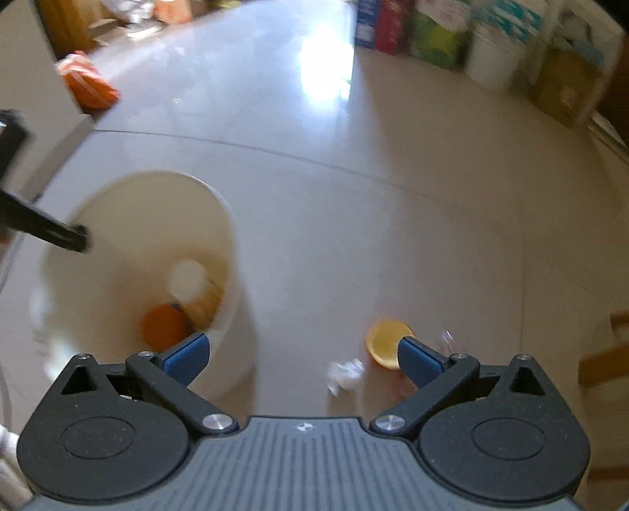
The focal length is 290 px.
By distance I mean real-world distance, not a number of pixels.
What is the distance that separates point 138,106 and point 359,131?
0.72 meters

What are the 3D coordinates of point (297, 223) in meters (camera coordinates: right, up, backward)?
(-0.026, 0.082, -0.518)

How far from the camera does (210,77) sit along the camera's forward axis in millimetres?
763

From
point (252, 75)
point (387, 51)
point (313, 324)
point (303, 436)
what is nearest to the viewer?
point (303, 436)

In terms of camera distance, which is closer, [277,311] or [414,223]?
[277,311]

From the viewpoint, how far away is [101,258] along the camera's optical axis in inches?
11.57

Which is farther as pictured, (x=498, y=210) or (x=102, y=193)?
(x=498, y=210)

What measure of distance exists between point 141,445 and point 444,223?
1.922 ft

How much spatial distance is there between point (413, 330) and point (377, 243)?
16.6cm

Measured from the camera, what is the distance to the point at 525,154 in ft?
2.17

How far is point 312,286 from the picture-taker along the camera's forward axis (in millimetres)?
467

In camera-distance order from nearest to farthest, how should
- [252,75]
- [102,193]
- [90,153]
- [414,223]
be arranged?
1. [102,193]
2. [414,223]
3. [90,153]
4. [252,75]

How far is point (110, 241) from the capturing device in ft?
0.98

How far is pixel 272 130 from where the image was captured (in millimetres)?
631

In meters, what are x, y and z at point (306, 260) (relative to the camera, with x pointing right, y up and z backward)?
(-0.008, 0.014, -0.486)

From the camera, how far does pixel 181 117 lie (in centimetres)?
66.3

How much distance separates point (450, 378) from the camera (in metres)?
0.07

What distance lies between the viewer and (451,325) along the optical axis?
441 millimetres

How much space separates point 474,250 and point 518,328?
181mm

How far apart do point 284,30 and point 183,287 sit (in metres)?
1.28

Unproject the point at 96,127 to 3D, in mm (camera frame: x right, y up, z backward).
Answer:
(-731, 480, -679)

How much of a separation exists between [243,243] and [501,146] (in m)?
0.78

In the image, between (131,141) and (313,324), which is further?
(131,141)
